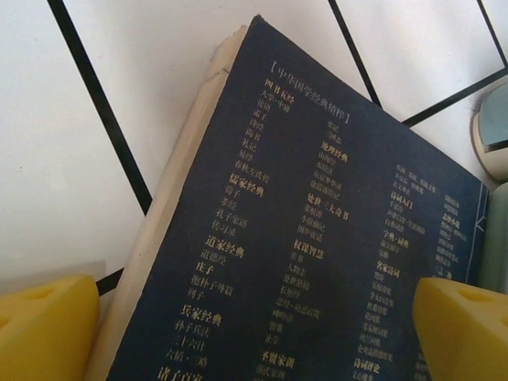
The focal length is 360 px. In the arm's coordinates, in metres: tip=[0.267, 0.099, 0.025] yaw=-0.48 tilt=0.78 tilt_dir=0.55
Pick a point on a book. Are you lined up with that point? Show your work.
Book: at (308, 217)
Going straight down, the gripper lands at: (254, 294)
Offset right in the image ≈ 0.018 m
Offset up in the image ≈ 0.020 m
Image right, in the arm's axes = (cos(yaw), sin(yaw)) = (cos(-0.48), sin(-0.48)) = (0.887, -0.462)
Image up, in the arm's axes = (-sin(yaw), cos(yaw)) = (0.462, 0.887)
Move = offset right × image right + offset up × image up = 0.018 × (0.887, -0.462) + 0.020 × (0.462, 0.887) = (0.025, 0.009) m
Target = tip + move = (0.267, 0.099) + (0.025, 0.009) = (0.292, 0.108) m
Length of the move = √(0.025² + 0.009²) = 0.027 m
Lined up (within 0.02 m)? 0.027 ≥ 0.02, so no
